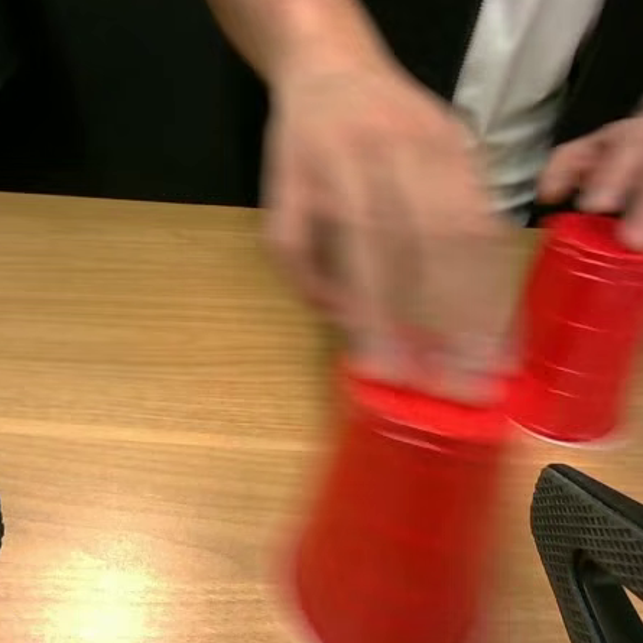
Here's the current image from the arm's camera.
The scene depth at the red plastic cup at (594, 288) is 0.30 meters.
Measured along its longest side, the red plastic cup at (594, 288) is about 0.13 meters.
